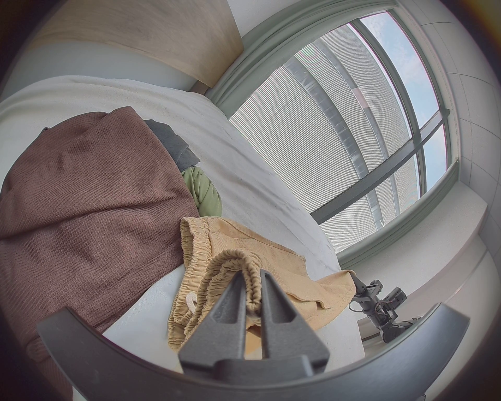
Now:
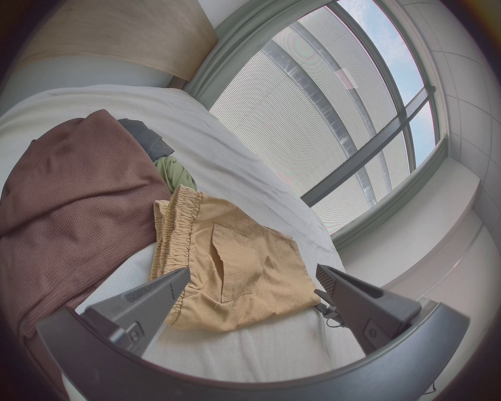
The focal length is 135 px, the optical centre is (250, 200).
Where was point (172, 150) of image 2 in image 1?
[198, 160]
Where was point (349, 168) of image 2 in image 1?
[361, 189]
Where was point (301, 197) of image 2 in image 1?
[311, 214]
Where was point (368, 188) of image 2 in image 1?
[375, 208]
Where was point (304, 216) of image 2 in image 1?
[314, 234]
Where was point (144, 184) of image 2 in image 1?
[171, 197]
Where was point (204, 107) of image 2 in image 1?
[225, 116]
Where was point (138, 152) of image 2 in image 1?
[165, 160]
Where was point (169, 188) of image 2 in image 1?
[196, 202]
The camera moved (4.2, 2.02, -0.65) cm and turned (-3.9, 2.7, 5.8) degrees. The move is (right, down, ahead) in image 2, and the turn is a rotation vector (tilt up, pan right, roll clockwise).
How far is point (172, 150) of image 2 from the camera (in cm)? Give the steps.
Match in image 1: (198, 160)
Lens distortion: too large to triangulate
Depth ≈ 26.4 cm
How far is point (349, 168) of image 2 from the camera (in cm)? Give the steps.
Match in image 1: (361, 189)
Lens distortion: too large to triangulate
Depth ≈ 122.1 cm
